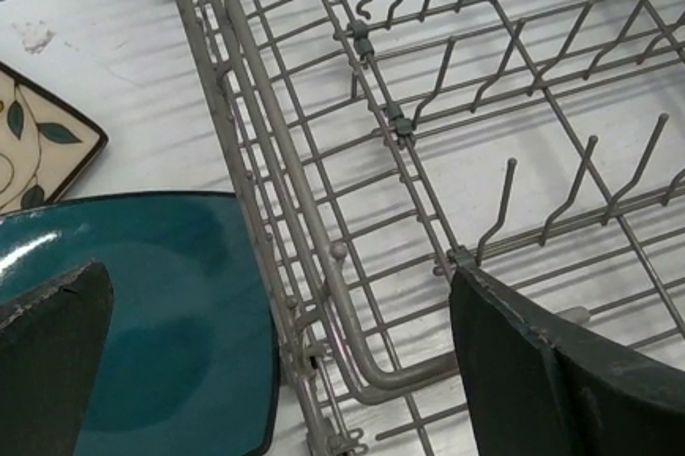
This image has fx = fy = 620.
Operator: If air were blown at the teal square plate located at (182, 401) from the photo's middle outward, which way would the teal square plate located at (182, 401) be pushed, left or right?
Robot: left
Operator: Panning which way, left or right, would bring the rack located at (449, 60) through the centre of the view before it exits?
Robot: right
